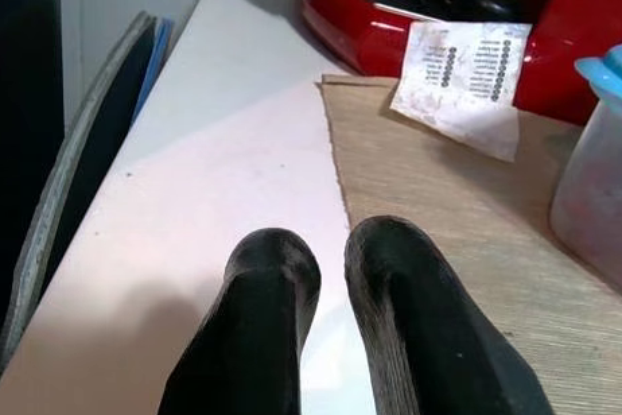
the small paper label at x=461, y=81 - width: 7.1 cm.
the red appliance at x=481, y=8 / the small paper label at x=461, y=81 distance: 6.2 cm.
